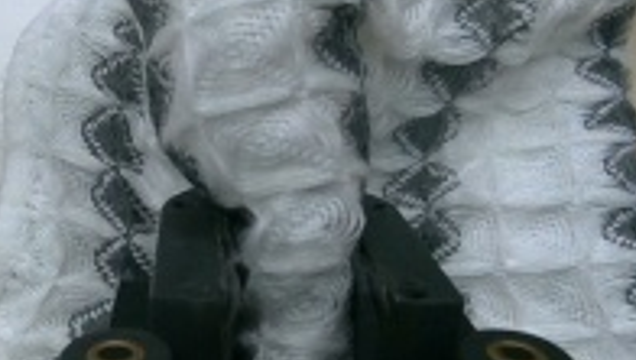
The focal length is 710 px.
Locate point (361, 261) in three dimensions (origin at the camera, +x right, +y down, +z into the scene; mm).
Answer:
(5, 9, 79)

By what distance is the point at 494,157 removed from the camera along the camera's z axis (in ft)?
0.337

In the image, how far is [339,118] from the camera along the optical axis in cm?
8.0

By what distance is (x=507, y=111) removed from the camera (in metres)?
0.104

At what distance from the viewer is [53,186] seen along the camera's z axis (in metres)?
0.094

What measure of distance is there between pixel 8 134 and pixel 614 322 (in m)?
0.086

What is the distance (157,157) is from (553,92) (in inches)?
2.21

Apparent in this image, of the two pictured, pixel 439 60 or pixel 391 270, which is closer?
pixel 391 270

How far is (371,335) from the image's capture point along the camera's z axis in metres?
0.073

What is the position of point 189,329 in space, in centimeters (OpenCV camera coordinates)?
(-1.3, 1.5, 6.7)

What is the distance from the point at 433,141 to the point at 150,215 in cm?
4.1

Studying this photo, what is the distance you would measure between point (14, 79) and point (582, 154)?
0.082 m

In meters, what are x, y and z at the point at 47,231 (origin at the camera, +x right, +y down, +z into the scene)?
(-0.037, 0.007, 0.092)

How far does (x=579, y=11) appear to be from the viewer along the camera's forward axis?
104 millimetres

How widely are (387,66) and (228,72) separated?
0.092 feet

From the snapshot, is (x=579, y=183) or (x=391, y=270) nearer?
(x=391, y=270)

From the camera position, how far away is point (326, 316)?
0.079 m

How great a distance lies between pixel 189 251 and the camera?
0.075m

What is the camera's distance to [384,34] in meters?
0.094

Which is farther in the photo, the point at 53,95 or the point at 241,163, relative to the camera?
the point at 53,95
